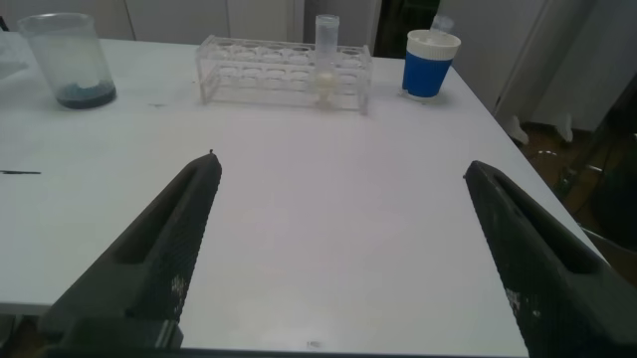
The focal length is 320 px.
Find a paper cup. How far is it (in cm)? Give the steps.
Location: (430, 54)
Endpoints: (427, 97), (434, 33)
Size in the image = sqrt((434 - 427)**2 + (97 - 33)**2) = 64 px
Actual size ~ 9.5 cm
Depth = focal length * actual size / size in the image = 320 * 9.5 / 64 = 47.5 cm
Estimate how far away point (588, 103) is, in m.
1.73
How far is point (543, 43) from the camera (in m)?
1.43
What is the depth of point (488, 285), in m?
0.26
